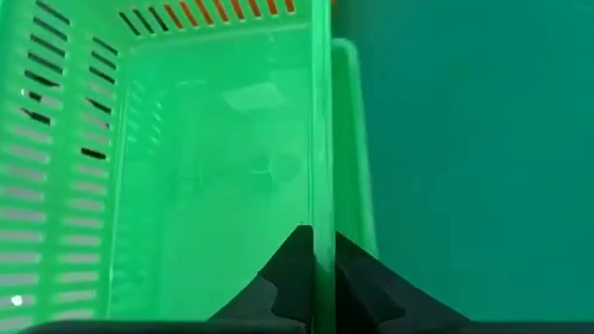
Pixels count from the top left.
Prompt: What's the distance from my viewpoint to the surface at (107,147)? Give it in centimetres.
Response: Roughly 18.3 cm.

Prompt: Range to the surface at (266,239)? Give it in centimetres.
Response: It's about 17.0 cm away.

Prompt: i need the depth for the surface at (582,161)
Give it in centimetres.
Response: I'd estimate 19.6 cm.

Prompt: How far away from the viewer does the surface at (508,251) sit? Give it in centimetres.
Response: Close to 18.9 cm.

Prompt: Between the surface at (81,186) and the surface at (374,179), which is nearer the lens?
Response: The surface at (81,186) is the nearer one.

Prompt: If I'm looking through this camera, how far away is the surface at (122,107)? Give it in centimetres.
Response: Approximately 19.5 cm.

